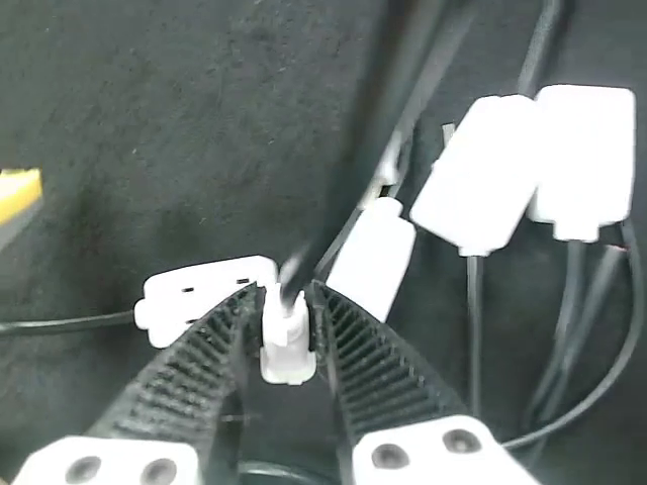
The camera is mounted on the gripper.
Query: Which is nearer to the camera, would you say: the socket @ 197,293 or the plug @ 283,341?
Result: plug
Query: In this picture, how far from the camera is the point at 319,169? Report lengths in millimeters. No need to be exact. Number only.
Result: 194
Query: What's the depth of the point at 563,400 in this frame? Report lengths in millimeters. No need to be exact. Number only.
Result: 171
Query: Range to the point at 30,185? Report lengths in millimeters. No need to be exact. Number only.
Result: 149
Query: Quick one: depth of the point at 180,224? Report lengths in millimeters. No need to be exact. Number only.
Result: 197
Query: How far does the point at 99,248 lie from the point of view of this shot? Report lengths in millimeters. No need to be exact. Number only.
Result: 199
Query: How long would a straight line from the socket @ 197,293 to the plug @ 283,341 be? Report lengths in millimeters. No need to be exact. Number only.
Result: 56
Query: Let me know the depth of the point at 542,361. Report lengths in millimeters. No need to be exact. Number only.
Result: 174
